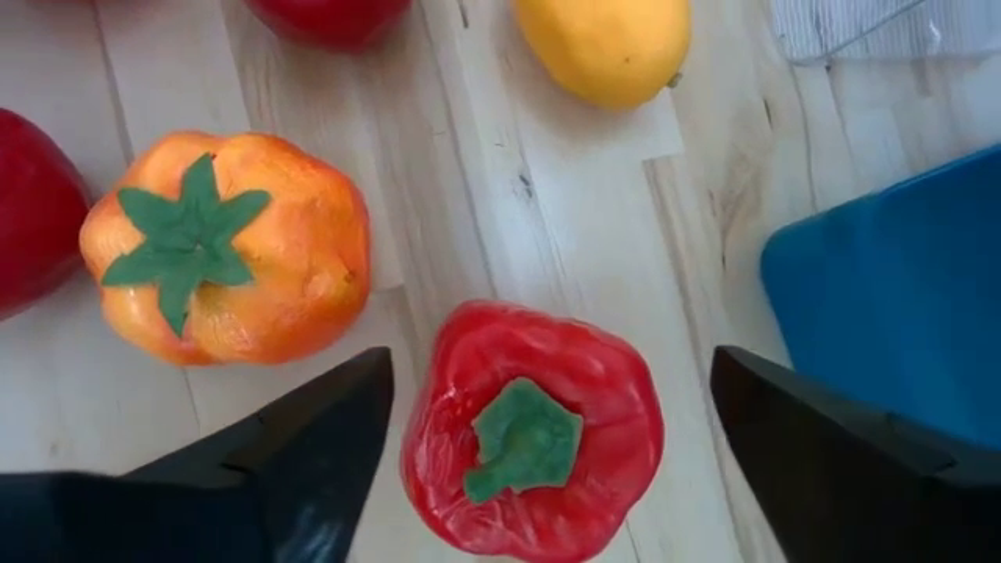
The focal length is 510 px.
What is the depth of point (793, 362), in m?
0.220
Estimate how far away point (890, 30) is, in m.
0.237
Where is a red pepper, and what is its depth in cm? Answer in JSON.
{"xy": [532, 446], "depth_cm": 12.8}
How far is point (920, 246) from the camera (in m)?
0.234
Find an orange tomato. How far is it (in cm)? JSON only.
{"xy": [227, 243], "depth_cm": 13.5}
